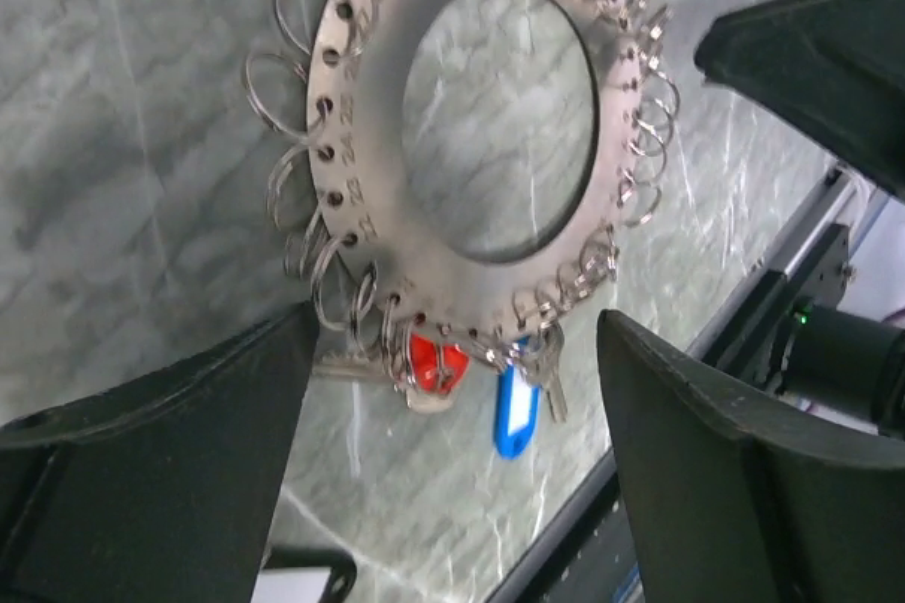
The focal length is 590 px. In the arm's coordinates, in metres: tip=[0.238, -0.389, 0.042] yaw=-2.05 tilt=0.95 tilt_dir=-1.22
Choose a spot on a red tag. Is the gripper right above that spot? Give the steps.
Red tag: at (423, 350)
Going straight down, the gripper lands at: (388, 292)
Error right in the picture ≈ 0.011 m
Error up in the picture ≈ -0.020 m
Picture right, in the arm's axes = (cos(yaw), sin(yaw)) = (cos(-2.05), sin(-2.05)) = (-0.461, -0.887)
Picture up, in the arm's axes = (-sin(yaw), cos(yaw)) = (0.887, -0.461)
Move = error right × picture right + error up × picture up = 0.011 × (-0.461, -0.887) + (-0.020) × (0.887, -0.461) = (-0.023, -0.001) m
New position = tip + move = (0.238, -0.389) + (-0.023, -0.001) = (0.215, -0.390) m
Length of the move = √((-0.023)² + (-0.001)²) = 0.023 m
Lined up (within 0.02 m)? 0.023 ≥ 0.02, so no
